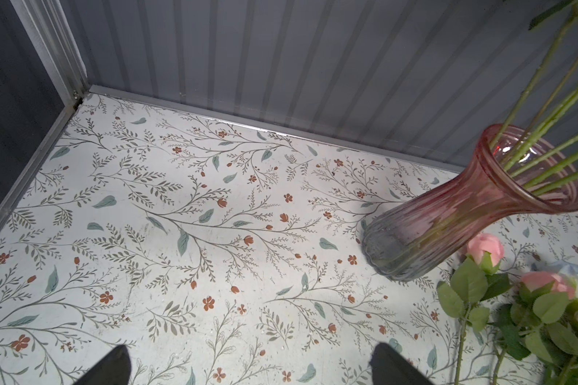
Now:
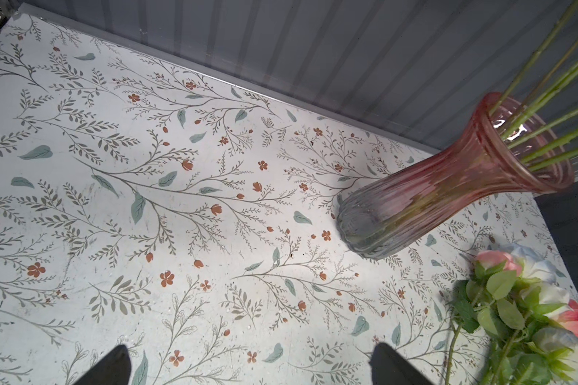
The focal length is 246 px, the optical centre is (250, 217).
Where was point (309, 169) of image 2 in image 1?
[332, 198]
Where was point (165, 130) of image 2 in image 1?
[203, 174]
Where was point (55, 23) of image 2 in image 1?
[116, 97]
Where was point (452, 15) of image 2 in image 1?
[457, 50]
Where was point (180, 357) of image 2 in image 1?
[222, 374]
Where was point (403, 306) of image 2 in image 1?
[437, 329]
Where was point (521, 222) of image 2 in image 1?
[572, 236]
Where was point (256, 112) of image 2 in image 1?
[280, 151]
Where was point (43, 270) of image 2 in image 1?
[111, 297]
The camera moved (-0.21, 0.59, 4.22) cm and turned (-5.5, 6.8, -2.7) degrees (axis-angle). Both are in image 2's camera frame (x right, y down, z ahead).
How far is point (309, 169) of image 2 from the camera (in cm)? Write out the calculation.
Match in image 1: (332, 198)
Lens distortion: small
Without the rotation = (332, 198) rotated by (5.5, -6.8, 2.7) degrees = (303, 178)
Parallax in y = 178 − 169 = 9 px, too small to triangulate
Depth ≈ 41.8 cm
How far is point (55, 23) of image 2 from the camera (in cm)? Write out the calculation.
Match in image 1: (116, 97)
Lens distortion: small, but non-square pixels can throw off triangulation
Depth ≈ 37.3 cm
